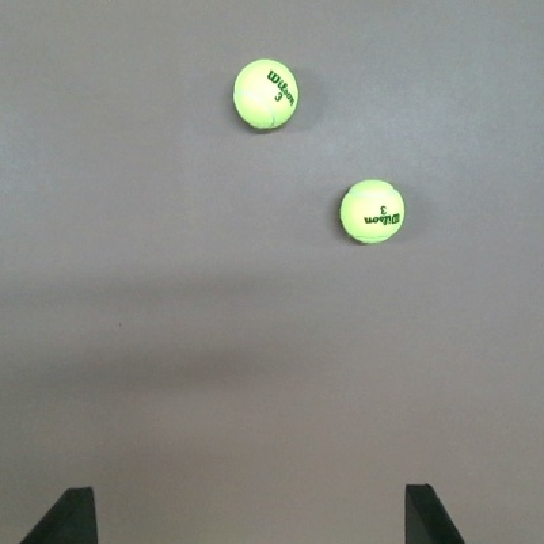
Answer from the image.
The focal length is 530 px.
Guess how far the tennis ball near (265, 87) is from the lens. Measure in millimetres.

Approximately 525 mm.

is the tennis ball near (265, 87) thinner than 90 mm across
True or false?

True.

